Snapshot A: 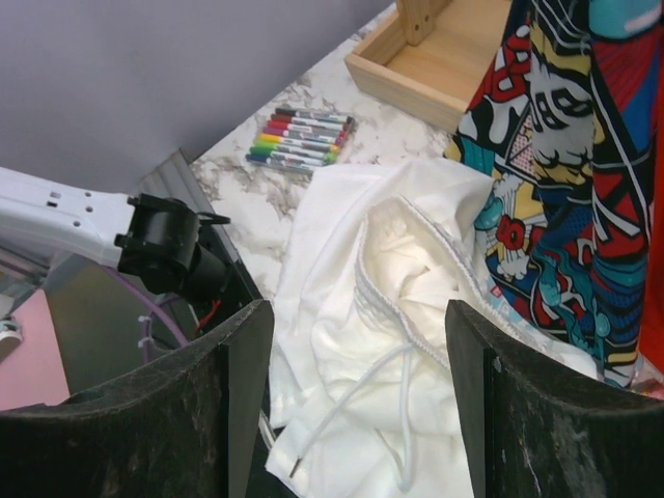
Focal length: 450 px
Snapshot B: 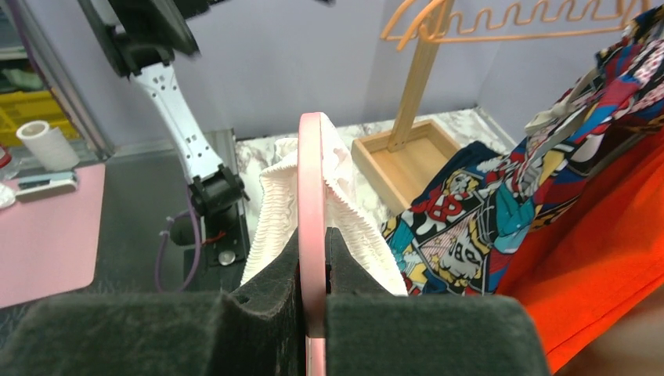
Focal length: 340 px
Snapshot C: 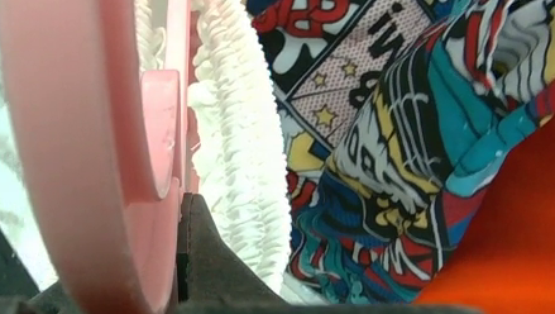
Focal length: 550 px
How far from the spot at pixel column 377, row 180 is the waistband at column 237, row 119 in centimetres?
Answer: about 17.1 centimeters
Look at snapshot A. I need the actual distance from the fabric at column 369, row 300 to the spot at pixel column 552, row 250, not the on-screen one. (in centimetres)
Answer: about 15.4 centimeters
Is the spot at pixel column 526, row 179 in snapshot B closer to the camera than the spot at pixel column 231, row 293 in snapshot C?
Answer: no
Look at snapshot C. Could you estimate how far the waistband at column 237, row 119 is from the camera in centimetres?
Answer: about 18.1 centimeters
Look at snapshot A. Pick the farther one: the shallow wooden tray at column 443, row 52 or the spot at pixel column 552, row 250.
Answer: the shallow wooden tray at column 443, row 52
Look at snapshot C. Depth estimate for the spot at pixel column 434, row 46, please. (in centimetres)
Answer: about 24.2 centimeters
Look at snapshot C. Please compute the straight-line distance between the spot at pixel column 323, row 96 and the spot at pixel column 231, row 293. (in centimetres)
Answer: about 42.3 centimeters
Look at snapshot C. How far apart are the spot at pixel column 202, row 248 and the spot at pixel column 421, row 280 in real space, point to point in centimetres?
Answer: about 28.5 centimeters
